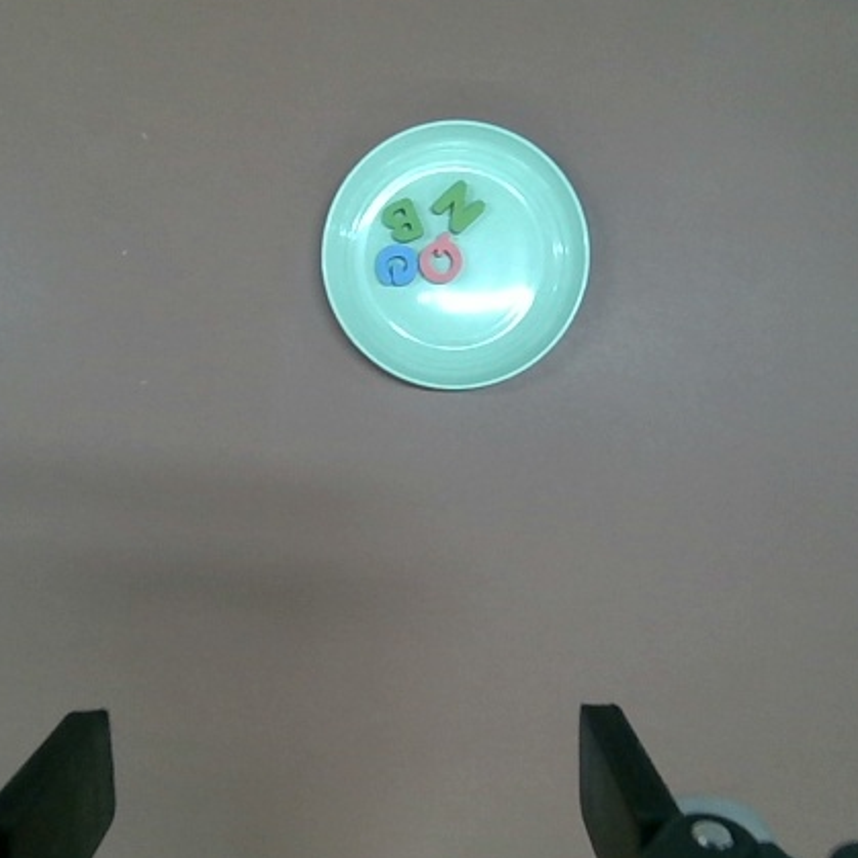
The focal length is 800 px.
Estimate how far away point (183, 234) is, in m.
0.62
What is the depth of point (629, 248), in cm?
60.4
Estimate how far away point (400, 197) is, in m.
0.60
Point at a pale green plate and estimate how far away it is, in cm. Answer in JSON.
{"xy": [459, 316], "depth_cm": 60.5}
